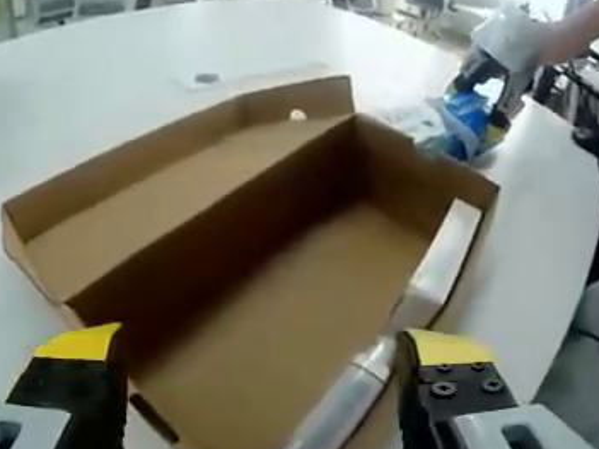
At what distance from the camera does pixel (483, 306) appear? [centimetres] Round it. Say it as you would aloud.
thirty centimetres
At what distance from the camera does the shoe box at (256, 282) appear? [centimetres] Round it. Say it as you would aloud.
twenty-eight centimetres
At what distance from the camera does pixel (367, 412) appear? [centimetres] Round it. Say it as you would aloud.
twenty-one centimetres
